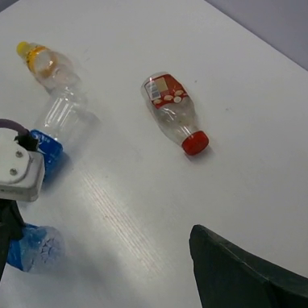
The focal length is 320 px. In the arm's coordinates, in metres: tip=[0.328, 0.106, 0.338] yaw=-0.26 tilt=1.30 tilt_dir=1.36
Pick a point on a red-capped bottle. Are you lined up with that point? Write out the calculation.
Red-capped bottle: pixel (172, 109)
Going straight down, the gripper lands at: (149, 299)
Error right in the picture ≈ 0.053 m
Error up in the picture ≈ 0.280 m
Picture right, in the arm's axes = (cos(yaw), sin(yaw)) = (cos(-0.26), sin(-0.26)) = (0.966, -0.257)
Picture up, in the arm's axes = (-sin(yaw), cos(yaw)) = (0.257, 0.966)
Move = error right × picture right + error up × picture up = 0.053 × (0.966, -0.257) + 0.280 × (0.257, 0.966) = (0.123, 0.257) m
Goal = tip + move = (0.328, 0.106) + (0.123, 0.257) = (0.451, 0.363) m
Length of the move = √(0.123² + 0.257²) = 0.285 m
Lined up (within 0.02 m)? 0.285 ≥ 0.02, so no
